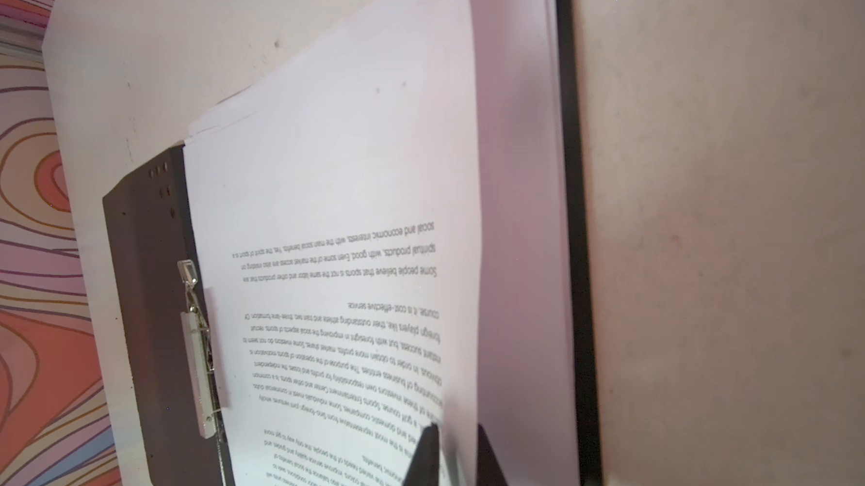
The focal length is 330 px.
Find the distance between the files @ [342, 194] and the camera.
12.7 centimeters
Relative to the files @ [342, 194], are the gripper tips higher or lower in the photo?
lower
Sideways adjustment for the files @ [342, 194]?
left: 4.0 centimeters
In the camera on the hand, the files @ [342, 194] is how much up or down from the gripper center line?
up: 5.1 centimeters
